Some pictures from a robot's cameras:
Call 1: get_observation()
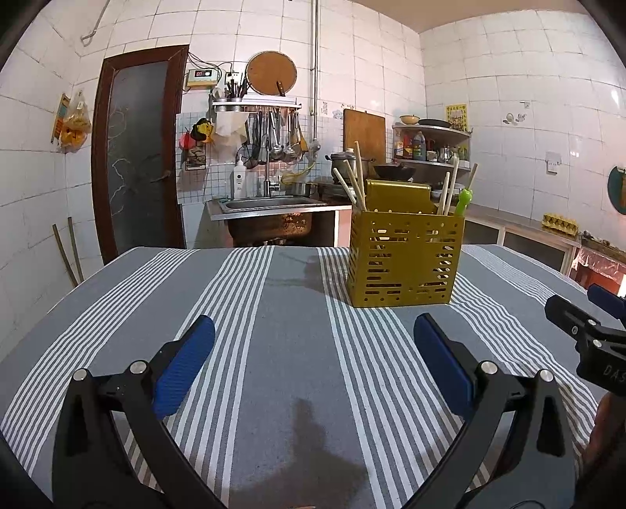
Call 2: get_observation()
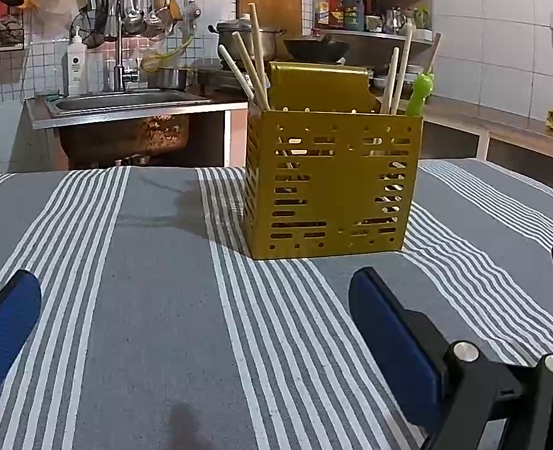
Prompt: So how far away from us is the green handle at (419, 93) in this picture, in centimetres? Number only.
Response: 30

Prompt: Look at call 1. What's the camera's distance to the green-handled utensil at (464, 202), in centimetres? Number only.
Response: 27

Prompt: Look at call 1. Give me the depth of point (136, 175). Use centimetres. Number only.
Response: 120

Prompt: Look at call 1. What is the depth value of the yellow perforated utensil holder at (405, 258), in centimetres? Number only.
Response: 30

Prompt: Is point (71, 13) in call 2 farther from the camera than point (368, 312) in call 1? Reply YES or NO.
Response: YES

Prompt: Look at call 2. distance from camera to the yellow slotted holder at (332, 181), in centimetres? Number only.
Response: 32

